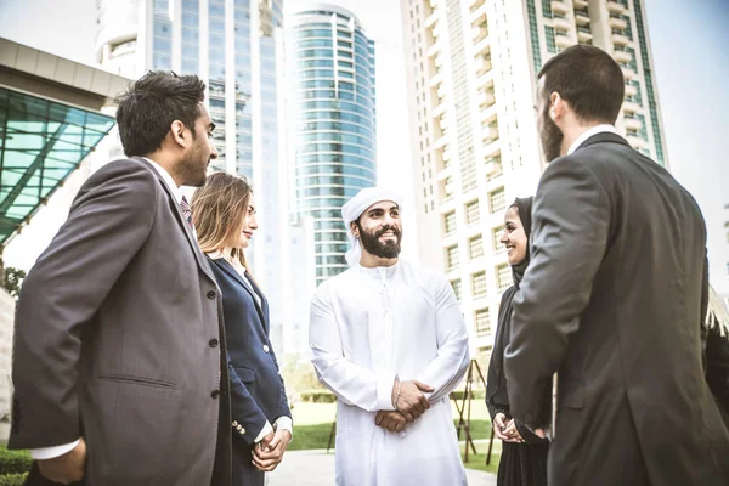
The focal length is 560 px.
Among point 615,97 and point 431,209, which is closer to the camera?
point 615,97

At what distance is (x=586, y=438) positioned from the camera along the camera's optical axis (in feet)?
4.24

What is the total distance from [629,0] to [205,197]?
4400 cm

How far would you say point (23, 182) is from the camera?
929cm

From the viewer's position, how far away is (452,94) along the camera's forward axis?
3825 centimetres

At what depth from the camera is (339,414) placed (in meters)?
2.68

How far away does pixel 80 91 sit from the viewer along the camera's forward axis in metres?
7.32

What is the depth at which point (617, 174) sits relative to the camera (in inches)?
54.2

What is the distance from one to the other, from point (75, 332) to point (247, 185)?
1.26 metres

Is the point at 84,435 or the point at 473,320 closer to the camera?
the point at 84,435

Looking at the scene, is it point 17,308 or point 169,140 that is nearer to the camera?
point 17,308

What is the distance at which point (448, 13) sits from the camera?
38.1m

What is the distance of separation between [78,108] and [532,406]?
770cm

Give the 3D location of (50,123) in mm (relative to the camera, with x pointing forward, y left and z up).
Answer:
(7762, 4330, 1650)

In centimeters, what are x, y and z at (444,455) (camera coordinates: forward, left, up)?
(250, -35, -94)

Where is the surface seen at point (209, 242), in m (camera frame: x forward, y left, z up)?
(2.28, 0.63, 0.00)

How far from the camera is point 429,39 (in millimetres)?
40719

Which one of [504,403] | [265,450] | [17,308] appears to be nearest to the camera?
[17,308]

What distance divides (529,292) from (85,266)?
1033mm

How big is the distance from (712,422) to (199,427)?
123 centimetres

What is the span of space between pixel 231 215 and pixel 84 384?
1.10 metres

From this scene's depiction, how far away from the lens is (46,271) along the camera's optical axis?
1.25m

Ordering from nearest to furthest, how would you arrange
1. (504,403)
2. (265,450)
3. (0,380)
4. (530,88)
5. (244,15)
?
1. (265,450)
2. (504,403)
3. (0,380)
4. (530,88)
5. (244,15)
